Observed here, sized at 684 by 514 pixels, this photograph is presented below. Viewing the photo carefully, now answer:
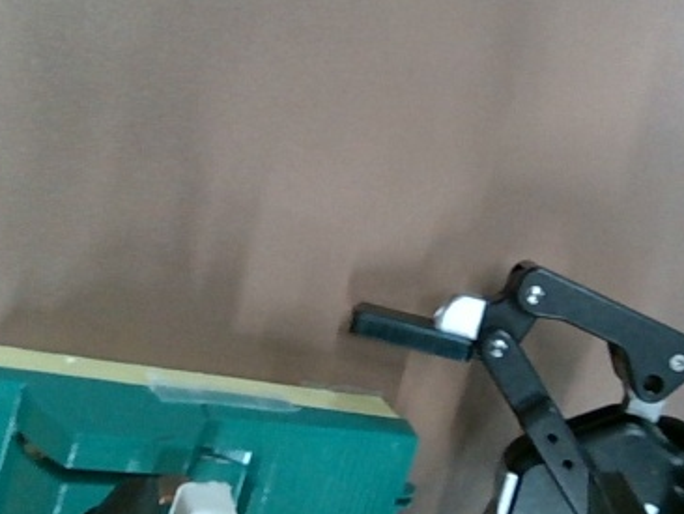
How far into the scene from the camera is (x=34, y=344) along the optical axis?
204 millimetres

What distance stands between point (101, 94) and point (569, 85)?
155mm

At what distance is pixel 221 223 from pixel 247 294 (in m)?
0.02

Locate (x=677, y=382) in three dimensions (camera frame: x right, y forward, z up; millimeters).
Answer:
(98, 204, -37)

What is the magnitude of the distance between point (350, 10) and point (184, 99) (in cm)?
5.6

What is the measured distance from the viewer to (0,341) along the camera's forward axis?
20.1 cm

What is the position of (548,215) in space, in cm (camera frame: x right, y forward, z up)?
(7.6, 25.9, 1.5)

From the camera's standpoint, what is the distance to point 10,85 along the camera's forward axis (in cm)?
18.8

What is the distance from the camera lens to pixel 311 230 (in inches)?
8.91

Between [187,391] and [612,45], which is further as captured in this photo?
[612,45]

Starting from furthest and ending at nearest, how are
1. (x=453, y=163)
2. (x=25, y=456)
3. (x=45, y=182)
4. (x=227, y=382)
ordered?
(x=453, y=163) > (x=227, y=382) > (x=45, y=182) > (x=25, y=456)

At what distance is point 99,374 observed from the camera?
0.20 meters

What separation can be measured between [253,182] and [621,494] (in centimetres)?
13.2

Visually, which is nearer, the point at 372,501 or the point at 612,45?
the point at 372,501

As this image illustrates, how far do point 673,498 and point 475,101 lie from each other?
13.8 cm

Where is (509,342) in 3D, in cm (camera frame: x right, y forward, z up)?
(5.0, 21.1, -2.5)

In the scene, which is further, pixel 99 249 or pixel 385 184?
pixel 385 184

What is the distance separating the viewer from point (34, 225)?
0.649 feet

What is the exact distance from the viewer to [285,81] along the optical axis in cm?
21.2

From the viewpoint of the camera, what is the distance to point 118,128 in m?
0.20

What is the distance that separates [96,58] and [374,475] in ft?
0.46

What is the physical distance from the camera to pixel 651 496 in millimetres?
207

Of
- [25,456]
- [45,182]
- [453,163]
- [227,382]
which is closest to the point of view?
[25,456]
